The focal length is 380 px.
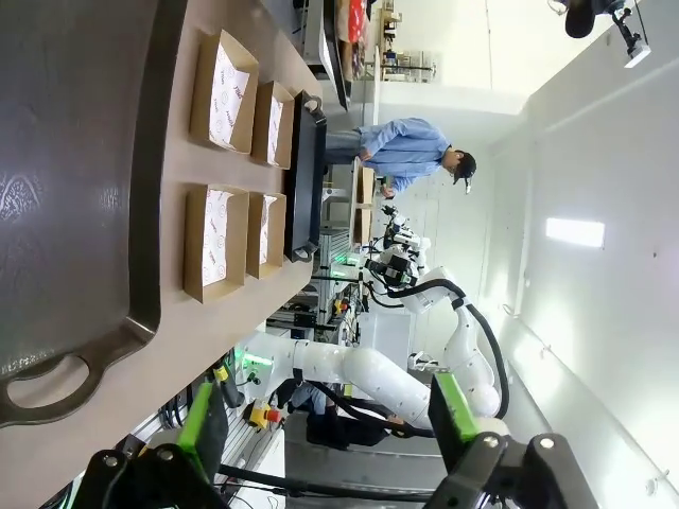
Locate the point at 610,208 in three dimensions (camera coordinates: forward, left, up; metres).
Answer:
(2.330, -2.014, 0.380)

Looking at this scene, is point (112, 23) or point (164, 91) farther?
point (164, 91)

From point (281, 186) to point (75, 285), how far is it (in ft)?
1.88

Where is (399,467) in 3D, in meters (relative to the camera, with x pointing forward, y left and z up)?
(3.935, -0.696, -2.384)

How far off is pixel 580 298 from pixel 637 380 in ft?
3.18

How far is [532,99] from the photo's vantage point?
370.9 centimetres

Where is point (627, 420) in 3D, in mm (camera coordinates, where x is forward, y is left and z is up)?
(1808, -1856, -1034)

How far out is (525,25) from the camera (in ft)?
12.73

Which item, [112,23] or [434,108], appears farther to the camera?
[434,108]

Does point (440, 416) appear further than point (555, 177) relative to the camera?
No

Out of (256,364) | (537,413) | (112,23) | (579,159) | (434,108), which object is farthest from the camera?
(434,108)

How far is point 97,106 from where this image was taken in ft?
0.84

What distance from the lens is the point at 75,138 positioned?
239mm

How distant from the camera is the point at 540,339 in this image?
10.668 feet

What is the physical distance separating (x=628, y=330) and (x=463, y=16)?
13.676 feet

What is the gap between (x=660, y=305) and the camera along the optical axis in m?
1.71

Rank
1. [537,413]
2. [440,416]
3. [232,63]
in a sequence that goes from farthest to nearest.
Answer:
[537,413] > [232,63] > [440,416]

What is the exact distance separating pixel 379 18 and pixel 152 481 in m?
5.05

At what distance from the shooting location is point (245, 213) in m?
0.56

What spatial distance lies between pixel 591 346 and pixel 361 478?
2.82m

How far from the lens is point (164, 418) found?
632 millimetres

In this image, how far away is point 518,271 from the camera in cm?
395.4

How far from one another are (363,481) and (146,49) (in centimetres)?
443.7
